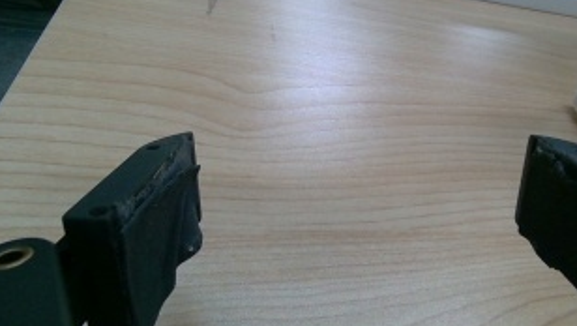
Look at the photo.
[request] Find the distance between the surface at 390,276 and the camera.
[1] 5 inches [2] 3 inches [3] 4 inches
[reply] 1
[request] Distance of the surface at 334,201 from camera < 4 inches?
[1] No [2] Yes
[reply] 1
[request] distance from camera to the surface at 225,298?
[1] 14 inches [2] 8 inches [3] 24 inches [4] 5 inches
[reply] 4
[request] distance camera the surface at 461,266
[1] 12 inches [2] 5 inches [3] 8 inches
[reply] 2
